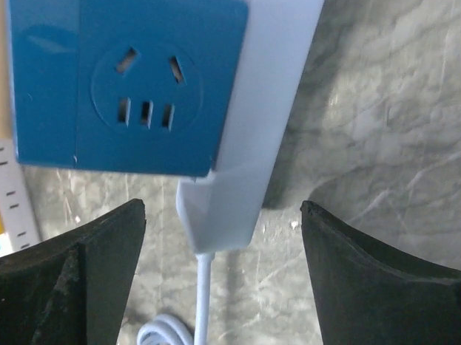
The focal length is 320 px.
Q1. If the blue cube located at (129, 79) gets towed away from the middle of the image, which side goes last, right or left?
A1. right

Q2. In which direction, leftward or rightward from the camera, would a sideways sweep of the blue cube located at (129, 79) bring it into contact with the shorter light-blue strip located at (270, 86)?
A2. rightward

